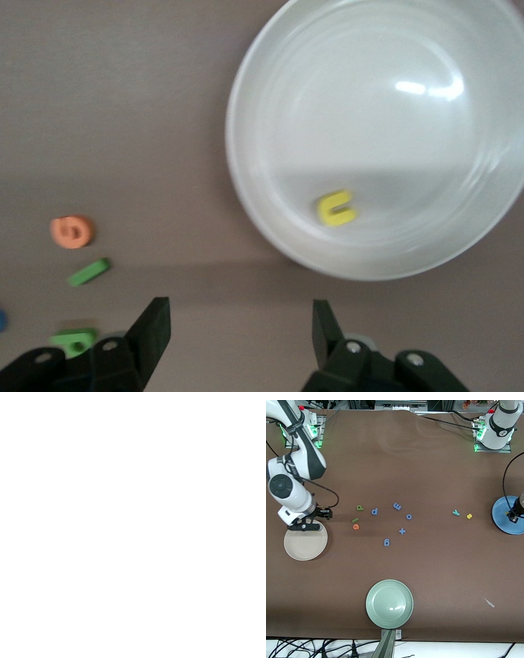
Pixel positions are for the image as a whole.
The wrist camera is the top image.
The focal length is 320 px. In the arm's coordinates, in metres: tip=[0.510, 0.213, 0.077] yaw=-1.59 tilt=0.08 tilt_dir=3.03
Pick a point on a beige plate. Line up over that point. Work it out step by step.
Beige plate: pixel (246, 106)
Spot straight below the gripper: (250, 253)
Offset right in the picture ≈ 0.001 m
Offset up in the picture ≈ 0.108 m
Picture right, in the arm's axes = (cos(yaw), sin(yaw)) = (cos(-1.59), sin(-1.59)) = (-0.019, -1.000)
Picture up, in the arm's axes = (-sin(yaw), cos(yaw)) = (1.000, -0.019)
Move = offset right × picture right + offset up × picture up = 0.001 × (-0.019, -1.000) + 0.108 × (1.000, -0.019) = (0.108, -0.003) m
Target = tip + move = (0.510, 0.213) + (0.108, -0.003) = (0.618, 0.210) m
Length of the move = √(0.108² + (-0.003)²) = 0.108 m
Already lined up (within 0.02 m)? 0.108 ≥ 0.02, so no
